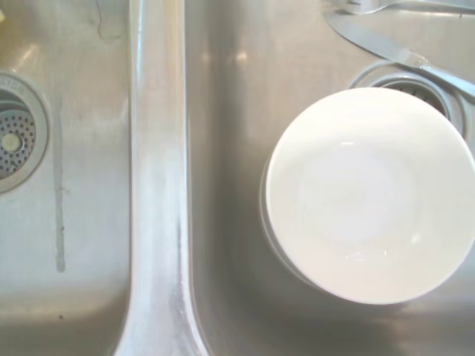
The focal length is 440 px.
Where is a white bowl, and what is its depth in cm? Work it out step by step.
Location: (369, 195)
Endpoints: (369, 87), (369, 303)
Span in the image = 303 - 87 = 216 px
True span ≈ 15.3 cm
Distance from the camera = focal length × true span / span in the image = 440 × 15.3 / 216 = 31.2 cm
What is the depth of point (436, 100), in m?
0.429
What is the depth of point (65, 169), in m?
0.421
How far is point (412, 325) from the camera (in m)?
0.405
